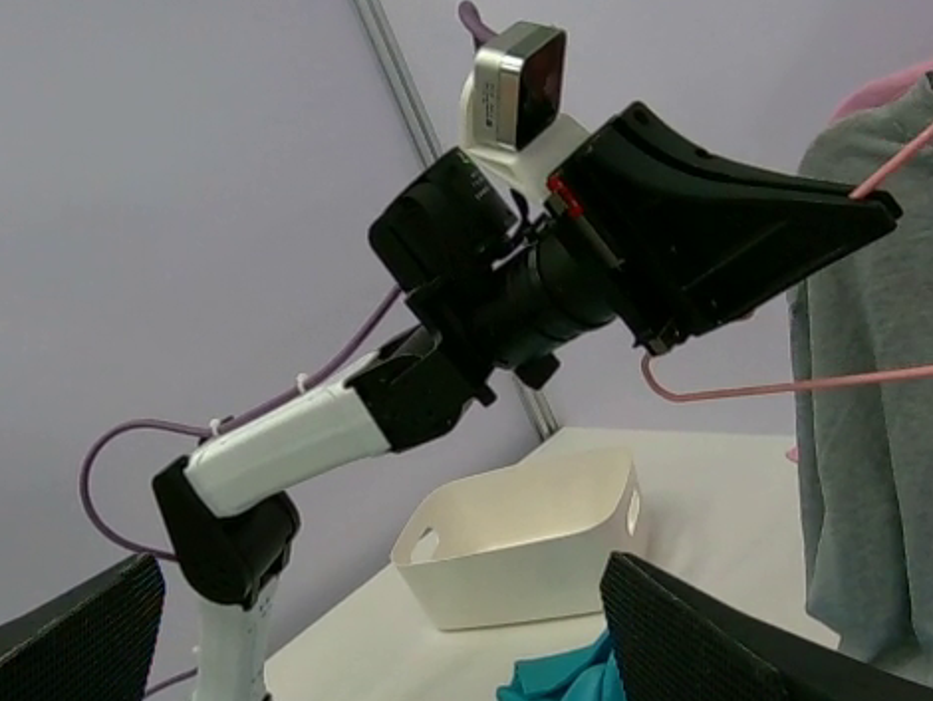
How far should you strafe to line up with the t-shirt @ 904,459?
31.4 cm right to line up with the t-shirt @ 904,459.
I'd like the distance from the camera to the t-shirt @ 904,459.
Its depth is about 46.1 cm.
